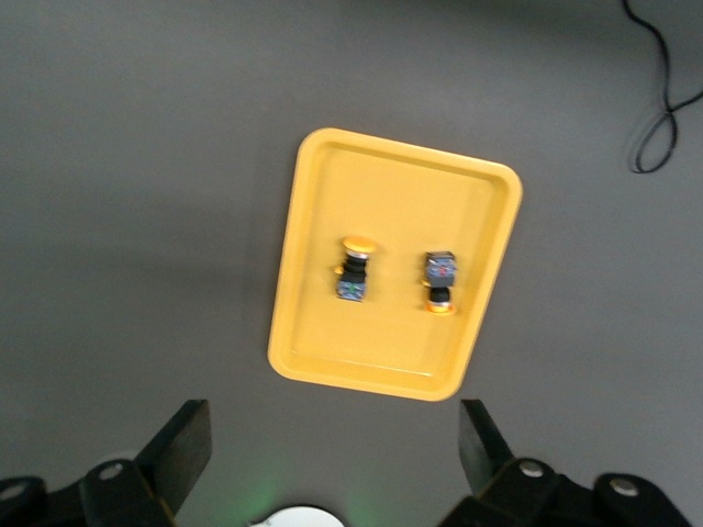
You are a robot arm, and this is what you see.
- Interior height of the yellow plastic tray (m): 0.028
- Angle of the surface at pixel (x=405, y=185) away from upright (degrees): 90
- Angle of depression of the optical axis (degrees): 71
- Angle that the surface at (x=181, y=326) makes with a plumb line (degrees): 90
